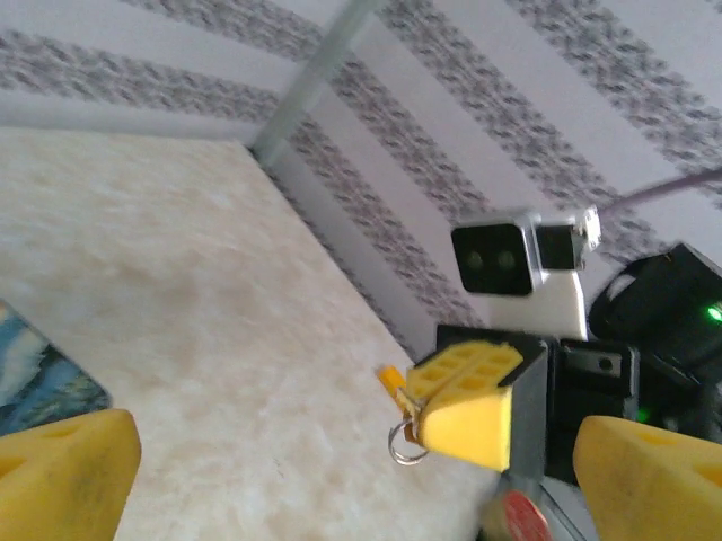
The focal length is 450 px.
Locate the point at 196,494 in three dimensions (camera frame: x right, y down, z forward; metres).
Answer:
(-0.134, 0.188, 0.377)

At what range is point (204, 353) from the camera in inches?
18.58

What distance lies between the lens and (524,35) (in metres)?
0.61

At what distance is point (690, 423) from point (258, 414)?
0.37 metres

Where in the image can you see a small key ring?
(407, 440)

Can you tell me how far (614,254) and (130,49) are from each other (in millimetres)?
679

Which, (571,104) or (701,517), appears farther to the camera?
(571,104)

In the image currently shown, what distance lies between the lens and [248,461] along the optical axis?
426mm

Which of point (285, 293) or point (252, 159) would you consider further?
point (252, 159)

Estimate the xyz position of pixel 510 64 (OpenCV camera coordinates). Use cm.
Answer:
(22.3, -29.8, 62.6)

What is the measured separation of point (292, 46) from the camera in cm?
71.2

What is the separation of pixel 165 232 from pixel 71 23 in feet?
0.79

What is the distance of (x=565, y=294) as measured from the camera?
0.22m

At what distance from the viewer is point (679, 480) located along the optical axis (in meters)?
0.07

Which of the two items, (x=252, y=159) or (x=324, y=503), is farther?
(x=252, y=159)

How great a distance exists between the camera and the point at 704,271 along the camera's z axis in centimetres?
23.2

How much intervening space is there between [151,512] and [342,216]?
0.57 m

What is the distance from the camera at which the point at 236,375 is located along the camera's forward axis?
480mm
